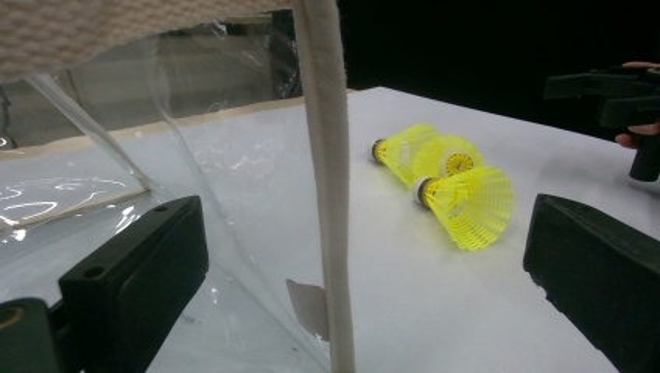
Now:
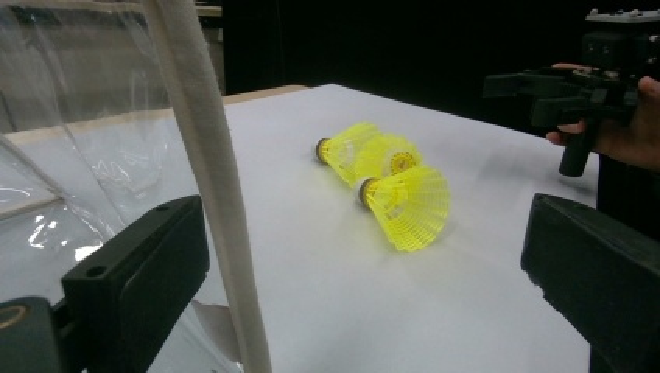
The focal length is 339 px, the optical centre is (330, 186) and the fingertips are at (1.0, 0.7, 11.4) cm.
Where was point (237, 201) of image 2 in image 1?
[345, 188]
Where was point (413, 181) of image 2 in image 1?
[474, 181]
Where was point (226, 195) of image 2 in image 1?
[337, 182]
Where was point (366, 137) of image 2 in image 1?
[424, 138]
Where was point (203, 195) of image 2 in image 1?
[317, 182]
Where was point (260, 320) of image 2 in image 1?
[349, 302]
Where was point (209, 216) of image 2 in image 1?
[319, 202]
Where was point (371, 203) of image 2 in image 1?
[431, 202]
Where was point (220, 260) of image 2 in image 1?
[322, 243]
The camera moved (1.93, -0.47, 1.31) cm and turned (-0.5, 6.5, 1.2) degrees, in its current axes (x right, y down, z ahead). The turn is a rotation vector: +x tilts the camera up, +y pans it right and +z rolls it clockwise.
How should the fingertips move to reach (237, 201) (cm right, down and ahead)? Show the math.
Same point in image 1: (345, 188)
Lens distortion: small
Without the rotation = (345, 188) rotated by (0.5, -6.5, -1.2) degrees = (307, 185)
Disparity in x = 307 − 237 = 70 px
Pixels from centre = 307 − 330 = -23 px
Depth = (focal length × move right − pixels from centre × move ahead) ÷ disparity = (339 × 1.93 − (-23) × 1.31) ÷ 70 = (654.27 − (-30.13)) ÷ 70 = 684.4 ÷ 70 = 9.8 cm
Right of the camera = (x − centre x) × depth ÷ focal length = (237 − 330) × 9.8 ÷ 339 = -2.7 cm
Down from the camera = (y − centre y) × depth ÷ focal length = (201 − 186) × 9.8 ÷ 339 = 0.4 cm
Offset = (right, down, depth) − fingertips = (-2.7, 0.4, 9.8) − (1.0, 0.7, 11.4) = (-3.7, -0.3, -1.6) cm
Between the fingers? maybe
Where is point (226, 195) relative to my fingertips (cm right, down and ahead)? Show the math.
Same point in image 1: (337, 182)
Lens distortion: small
Without the rotation = (337, 182) rotated by (0.5, -6.5, -1.2) degrees = (298, 179)
Disparity in x = 298 − 226 = 72 px
Pixels from centre = 298 − 330 = -32 px
Depth = (focal length × move right − pixels from centre × move ahead) ÷ disparity = (339 × 1.93 − (-32) × 1.31) ÷ 72 = (654.27 − (-41.92)) ÷ 72 = 696.19 ÷ 72 = 9.7 cm
Right of the camera = (x − centre x) × depth ÷ focal length = (226 − 330) × 9.7 ÷ 339 = -3.0 cm
Down from the camera = (y − centre y) × depth ÷ focal length = (195 − 186) × 9.7 ÷ 339 = 0.3 cm
Offset = (right, down, depth) − fingertips = (-3.0, 0.3, 9.7) − (1.0, 0.7, 11.4) = (-4.0, -0.4, -1.7) cm
Between the fingers? maybe
